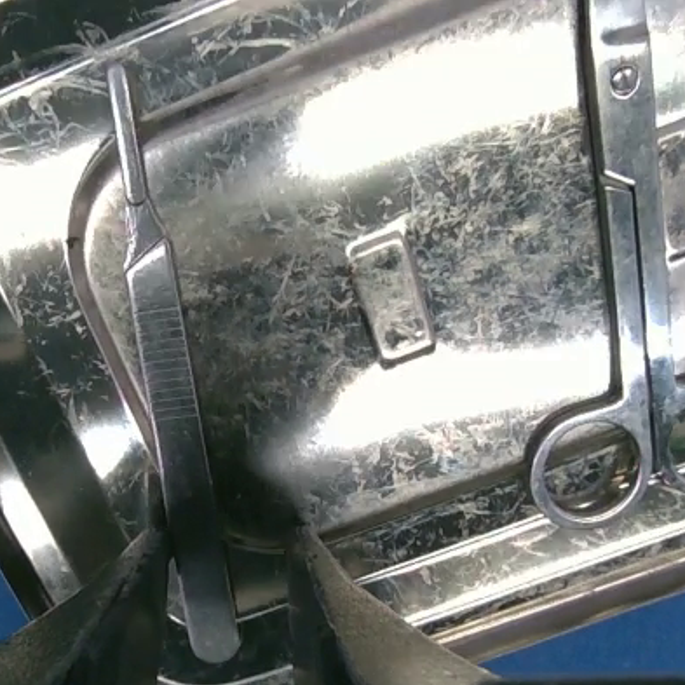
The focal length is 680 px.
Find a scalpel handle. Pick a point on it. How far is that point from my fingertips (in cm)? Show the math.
Where the fingertips would meet: at (228, 534), depth ≈ 14.8 cm
Scalpel handle: at (154, 330), depth ≈ 12.7 cm
Forward = object depth - fingertip depth = 12.7 - 14.8 = -2.1 cm
Right of the fingertips ≈ -1.3 cm
Down from the fingertips ≈ -4.2 cm
Total distance = √(forward² + right² + down²) = √((-2.1)² + (-1.3)² + (-4.2)²) = 4.9 cm
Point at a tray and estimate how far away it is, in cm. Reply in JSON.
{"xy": [447, 206], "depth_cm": 12.4}
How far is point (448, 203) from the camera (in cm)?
12.4
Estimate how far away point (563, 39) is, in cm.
11.6
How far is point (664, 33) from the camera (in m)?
0.116
